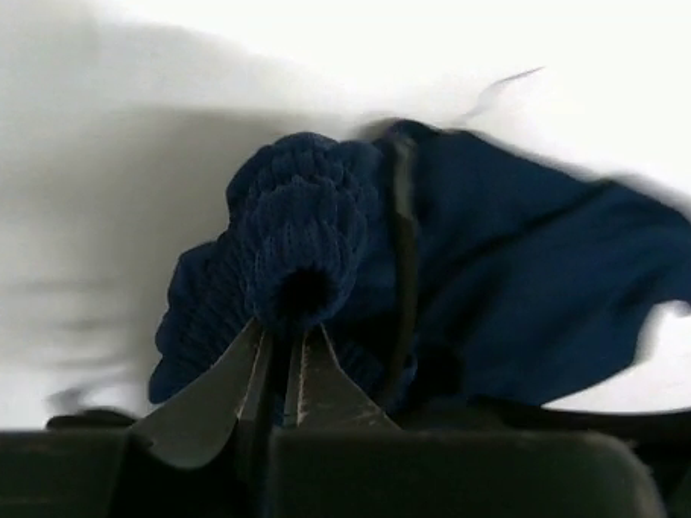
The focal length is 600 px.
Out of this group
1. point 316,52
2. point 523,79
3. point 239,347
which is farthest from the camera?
point 523,79

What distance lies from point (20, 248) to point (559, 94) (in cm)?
28.4

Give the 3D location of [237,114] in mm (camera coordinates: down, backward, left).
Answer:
(-63, -257, 47)

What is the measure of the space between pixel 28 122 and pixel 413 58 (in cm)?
17.0

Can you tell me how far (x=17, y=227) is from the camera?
0.239m

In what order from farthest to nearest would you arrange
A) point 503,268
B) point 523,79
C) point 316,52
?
point 503,268 → point 523,79 → point 316,52

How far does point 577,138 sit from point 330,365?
11.77 inches

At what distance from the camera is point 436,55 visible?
287 mm

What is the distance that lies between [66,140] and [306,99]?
0.104 metres

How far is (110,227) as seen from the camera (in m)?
0.257

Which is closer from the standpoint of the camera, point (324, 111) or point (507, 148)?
point (324, 111)

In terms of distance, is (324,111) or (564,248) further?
(564,248)

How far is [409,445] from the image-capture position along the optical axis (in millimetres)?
34

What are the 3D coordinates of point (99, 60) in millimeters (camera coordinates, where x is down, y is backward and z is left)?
(-76, -222, 94)

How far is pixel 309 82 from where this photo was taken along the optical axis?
0.265 meters

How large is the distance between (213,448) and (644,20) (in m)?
0.355

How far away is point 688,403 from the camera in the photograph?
2.070 feet

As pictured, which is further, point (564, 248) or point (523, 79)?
point (564, 248)

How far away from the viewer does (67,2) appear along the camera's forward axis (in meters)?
0.208

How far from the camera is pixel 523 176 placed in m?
0.346

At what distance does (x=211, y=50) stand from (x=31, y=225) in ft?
0.343

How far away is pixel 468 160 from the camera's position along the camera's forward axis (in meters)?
0.322

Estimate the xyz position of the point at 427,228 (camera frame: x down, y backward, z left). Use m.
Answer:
(-0.017, -0.330, -0.044)
